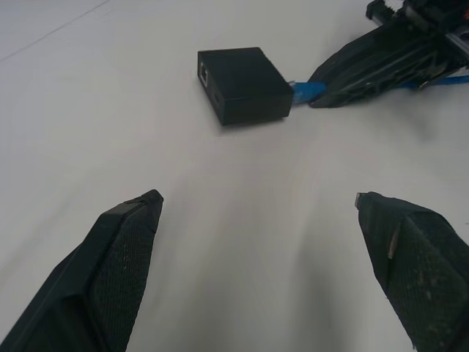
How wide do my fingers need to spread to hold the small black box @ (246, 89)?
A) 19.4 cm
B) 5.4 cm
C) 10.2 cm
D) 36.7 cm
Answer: B
